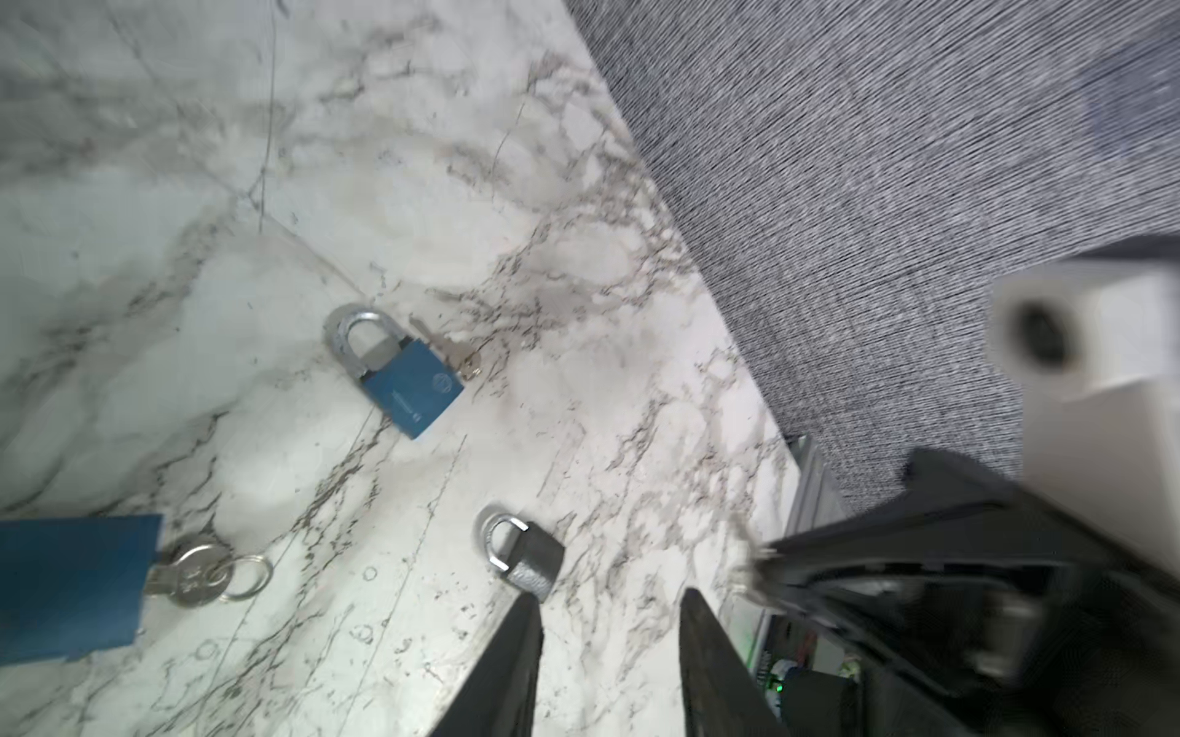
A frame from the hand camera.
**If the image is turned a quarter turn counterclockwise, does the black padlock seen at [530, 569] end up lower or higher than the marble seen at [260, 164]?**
Higher.

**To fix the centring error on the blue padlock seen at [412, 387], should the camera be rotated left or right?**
Left.

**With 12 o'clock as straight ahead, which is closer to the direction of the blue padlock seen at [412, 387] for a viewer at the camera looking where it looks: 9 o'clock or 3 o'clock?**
9 o'clock.

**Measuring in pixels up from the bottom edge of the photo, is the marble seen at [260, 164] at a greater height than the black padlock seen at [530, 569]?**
Yes.

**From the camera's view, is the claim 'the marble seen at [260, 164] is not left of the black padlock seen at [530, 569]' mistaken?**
Yes.

